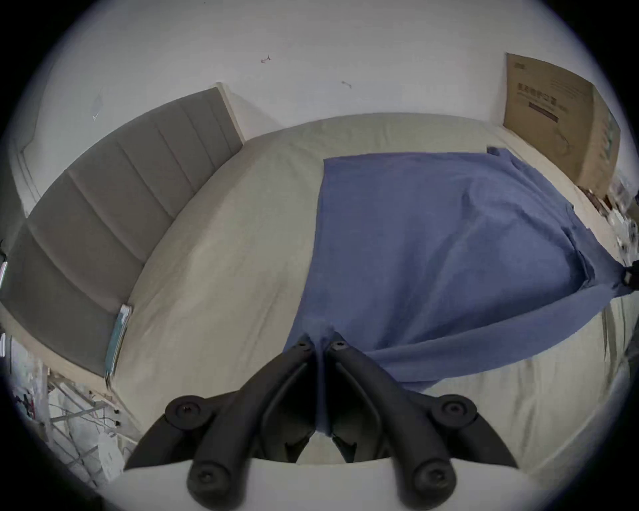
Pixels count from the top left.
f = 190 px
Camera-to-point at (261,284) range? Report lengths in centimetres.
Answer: 24.5 cm.
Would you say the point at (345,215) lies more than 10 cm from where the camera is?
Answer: Yes.
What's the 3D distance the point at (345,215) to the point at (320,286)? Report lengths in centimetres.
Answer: 12.2 cm.
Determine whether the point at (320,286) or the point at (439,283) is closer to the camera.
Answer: The point at (439,283).
